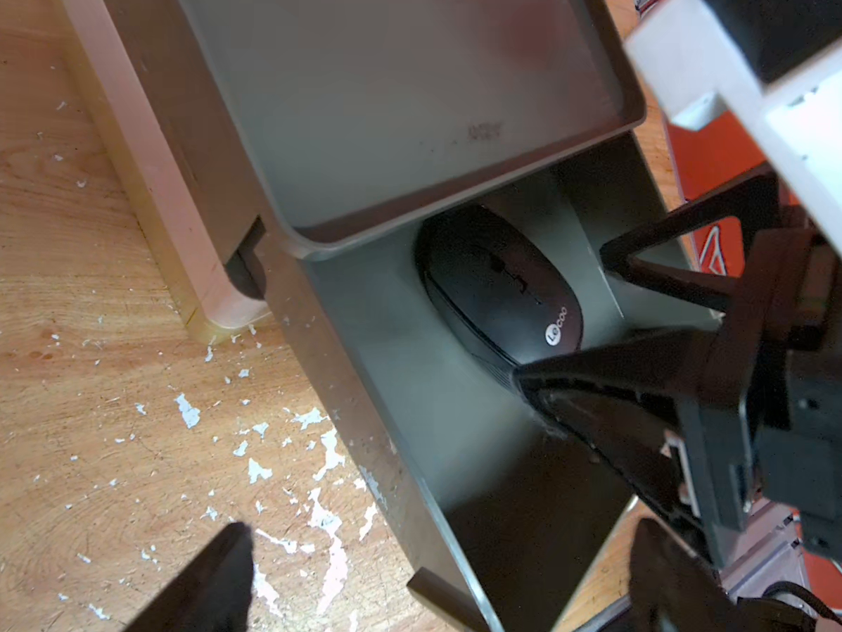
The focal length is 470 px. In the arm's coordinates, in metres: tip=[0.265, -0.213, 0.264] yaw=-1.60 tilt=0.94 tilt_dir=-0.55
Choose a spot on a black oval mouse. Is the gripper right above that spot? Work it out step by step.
Black oval mouse: pixel (501, 295)
Going straight down, the gripper lands at: (215, 474)
Offset right in the picture ≈ 0.089 m
Offset up in the picture ≈ 0.082 m
Picture right, in the arm's axes = (cos(yaw), sin(yaw)) = (cos(-1.60), sin(-1.60)) = (-0.029, -1.000)
Picture up, in the arm's axes = (-sin(yaw), cos(yaw)) = (1.000, -0.029)
Move = offset right · picture right + offset up · picture up = 0.089 · (-0.029, -1.000) + 0.082 · (1.000, -0.029) = (0.079, -0.091) m
New position = tip + move = (0.265, -0.213) + (0.079, -0.091) = (0.344, -0.304) m
Length of the move = √(0.079² + (-0.091)²) = 0.121 m
Lined up (within 0.02 m)? 0.121 ≥ 0.02, so no
